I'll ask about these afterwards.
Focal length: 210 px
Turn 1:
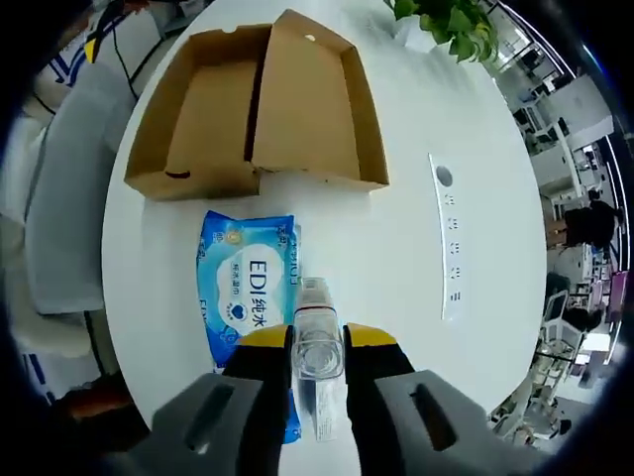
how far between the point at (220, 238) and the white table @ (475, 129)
59.2 centimetres.
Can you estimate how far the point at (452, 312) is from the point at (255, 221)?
34.1 centimetres.
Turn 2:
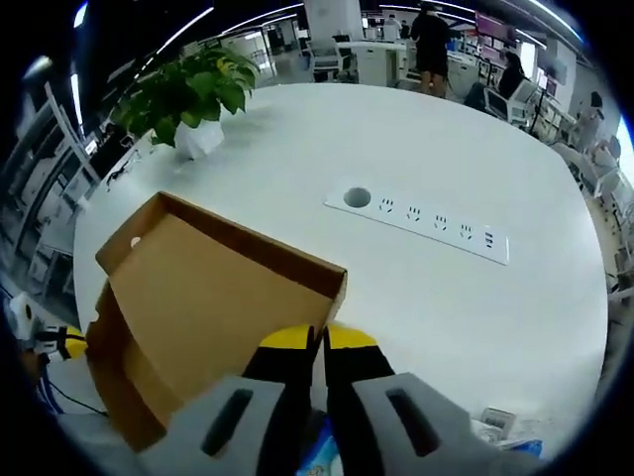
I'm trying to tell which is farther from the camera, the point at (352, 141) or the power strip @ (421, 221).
The point at (352, 141).
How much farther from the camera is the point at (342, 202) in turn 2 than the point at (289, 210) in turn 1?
4.4 centimetres.
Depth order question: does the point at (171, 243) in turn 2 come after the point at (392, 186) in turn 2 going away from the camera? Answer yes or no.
No.
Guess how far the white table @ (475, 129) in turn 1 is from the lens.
36.3 centimetres.
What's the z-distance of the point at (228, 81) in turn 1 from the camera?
26.9 centimetres.
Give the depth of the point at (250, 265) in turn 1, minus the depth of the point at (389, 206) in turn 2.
-7.8 centimetres.
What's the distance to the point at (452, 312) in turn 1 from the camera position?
28.7 centimetres.
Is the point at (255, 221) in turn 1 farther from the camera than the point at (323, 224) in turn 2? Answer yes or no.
No.
